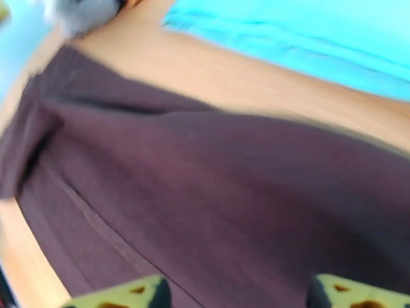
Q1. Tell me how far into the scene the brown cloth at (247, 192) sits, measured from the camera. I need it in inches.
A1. 7.9 inches or so.

